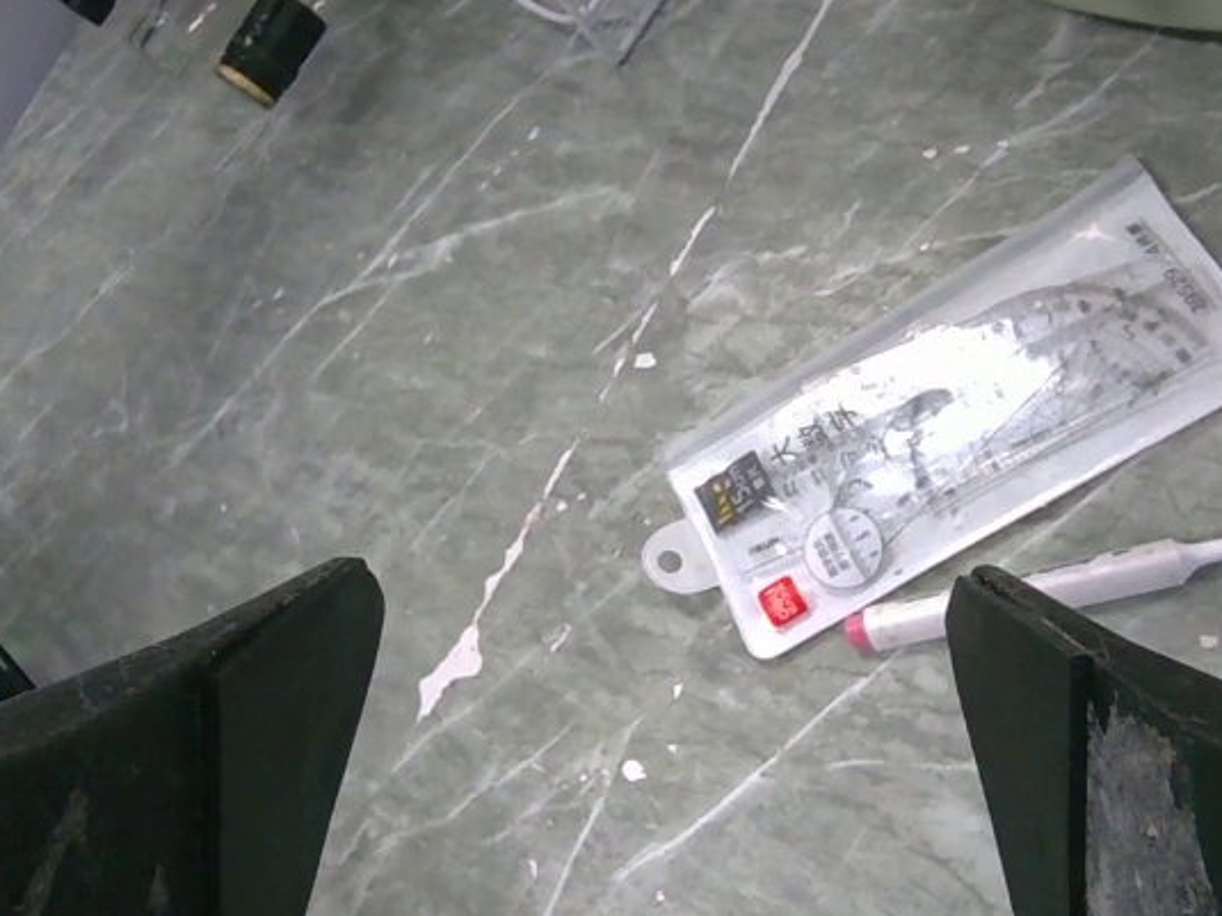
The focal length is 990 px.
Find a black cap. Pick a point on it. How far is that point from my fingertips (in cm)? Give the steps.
Where the fingertips would meet: pixel (662, 588), depth ≈ 14.9 cm
Black cap: pixel (275, 35), depth ≈ 42.8 cm
Forward = object depth - fingertip depth = 42.8 - 14.9 = 27.9 cm
Right of the fingertips ≈ -18.0 cm
Down from the fingertips ≈ -20.5 cm
Total distance = √(forward² + right² + down²) = √(27.9² + (-18.0)² + (-20.5)²) = 39.0 cm
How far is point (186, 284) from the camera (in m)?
0.49
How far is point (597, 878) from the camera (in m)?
0.31
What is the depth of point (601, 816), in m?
0.31
